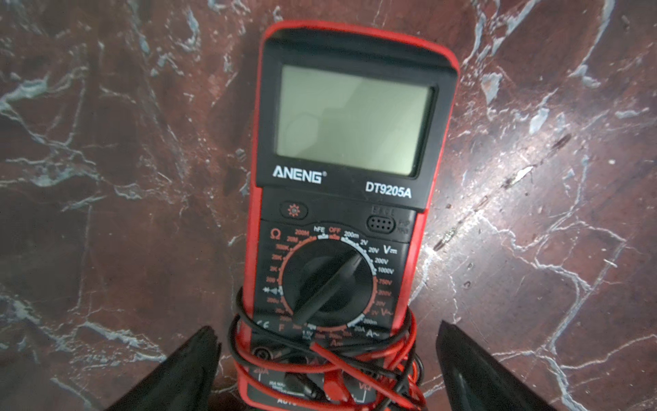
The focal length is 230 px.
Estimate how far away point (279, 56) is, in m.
0.092
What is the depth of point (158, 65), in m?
0.125
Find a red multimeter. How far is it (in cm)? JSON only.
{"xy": [354, 93], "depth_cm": 9.4}
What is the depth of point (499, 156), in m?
0.128
